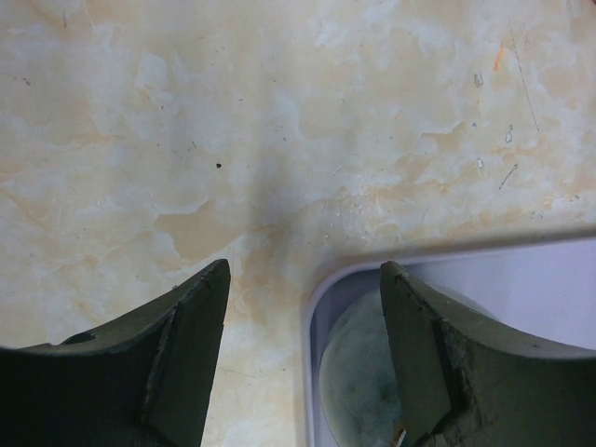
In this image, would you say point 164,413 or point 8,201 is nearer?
point 164,413

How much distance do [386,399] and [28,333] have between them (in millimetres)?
173

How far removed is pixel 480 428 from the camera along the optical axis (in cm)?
6.8

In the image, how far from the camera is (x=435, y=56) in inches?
7.80

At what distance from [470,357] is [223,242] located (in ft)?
0.47

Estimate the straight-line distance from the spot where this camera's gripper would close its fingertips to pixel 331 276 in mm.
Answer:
60

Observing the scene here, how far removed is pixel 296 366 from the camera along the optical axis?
0.21m

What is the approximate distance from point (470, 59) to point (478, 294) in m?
0.14

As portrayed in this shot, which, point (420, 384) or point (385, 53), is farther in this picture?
point (385, 53)

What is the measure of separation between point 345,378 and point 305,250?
0.07 meters

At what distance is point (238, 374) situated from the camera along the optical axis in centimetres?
20.4

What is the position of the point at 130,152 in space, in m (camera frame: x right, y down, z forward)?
(-0.083, -0.035, 0.174)

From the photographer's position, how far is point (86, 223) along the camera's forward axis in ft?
0.57

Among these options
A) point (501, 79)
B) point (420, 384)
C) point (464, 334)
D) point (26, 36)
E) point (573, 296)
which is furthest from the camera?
point (573, 296)

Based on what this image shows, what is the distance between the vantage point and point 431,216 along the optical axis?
214 mm

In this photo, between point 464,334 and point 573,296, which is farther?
point 573,296

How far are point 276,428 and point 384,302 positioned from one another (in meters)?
0.13

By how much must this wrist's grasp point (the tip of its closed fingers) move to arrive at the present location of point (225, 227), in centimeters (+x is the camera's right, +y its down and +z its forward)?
(-4.1, -1.7, 4.0)

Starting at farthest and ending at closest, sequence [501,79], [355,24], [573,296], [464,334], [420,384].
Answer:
[573,296] → [501,79] → [355,24] → [420,384] → [464,334]

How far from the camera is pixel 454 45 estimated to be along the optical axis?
0.20 meters

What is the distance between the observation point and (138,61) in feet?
0.55

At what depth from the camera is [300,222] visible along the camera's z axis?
19.7 centimetres

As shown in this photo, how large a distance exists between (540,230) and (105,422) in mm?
254

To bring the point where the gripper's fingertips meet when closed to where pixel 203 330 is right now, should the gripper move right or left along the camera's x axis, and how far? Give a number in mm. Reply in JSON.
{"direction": "left", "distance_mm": 32}

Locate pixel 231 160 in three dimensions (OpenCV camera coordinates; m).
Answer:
(-0.036, -0.032, 0.184)

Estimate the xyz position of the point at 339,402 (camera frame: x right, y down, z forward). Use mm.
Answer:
(16, 78, 158)

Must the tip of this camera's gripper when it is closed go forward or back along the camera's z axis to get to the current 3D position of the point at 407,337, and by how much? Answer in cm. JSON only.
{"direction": "back", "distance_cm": 4.0}
